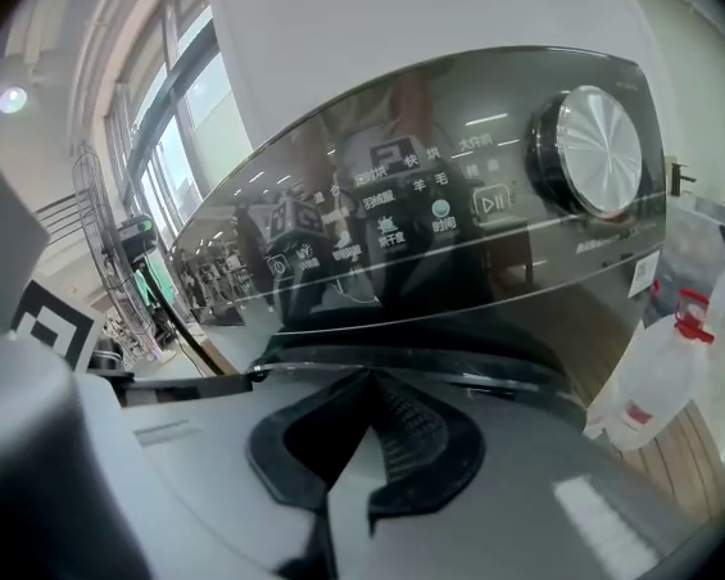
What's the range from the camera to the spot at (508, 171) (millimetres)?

67 millimetres

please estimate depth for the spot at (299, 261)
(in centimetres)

13.2 centimetres

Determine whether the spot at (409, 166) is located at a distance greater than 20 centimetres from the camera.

no

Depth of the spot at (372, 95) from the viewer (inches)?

2.6 inches

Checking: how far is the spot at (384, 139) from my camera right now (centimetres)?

7.7 centimetres

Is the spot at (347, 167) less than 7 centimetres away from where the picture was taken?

no

